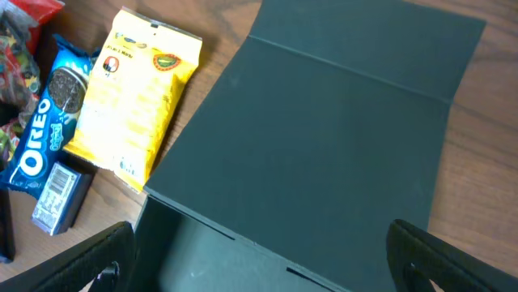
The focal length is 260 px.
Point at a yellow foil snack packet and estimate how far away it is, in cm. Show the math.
Position in the image: (146, 64)
Edges: (101, 167), (164, 24)
Size in the image = √((164 − 101)² + (167 − 24)²) = 156 px
True size ≈ 16.8 cm
Depth = focal length × true size ÷ size in the image = 260 × 16.8 ÷ 156 = 28.0 cm
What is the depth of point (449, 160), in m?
0.23
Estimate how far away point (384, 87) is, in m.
0.24
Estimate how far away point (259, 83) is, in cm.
24.1
